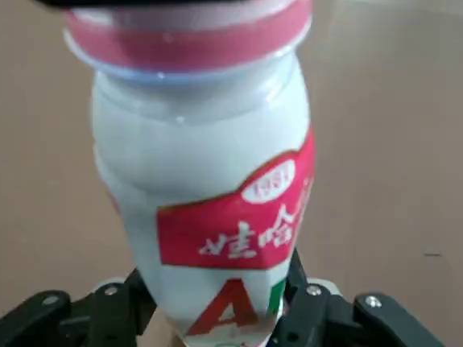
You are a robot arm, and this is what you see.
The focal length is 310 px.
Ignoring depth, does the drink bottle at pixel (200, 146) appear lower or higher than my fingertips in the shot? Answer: higher
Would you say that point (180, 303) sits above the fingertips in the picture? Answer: no
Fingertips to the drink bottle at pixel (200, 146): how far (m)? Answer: approximately 0.115 meters
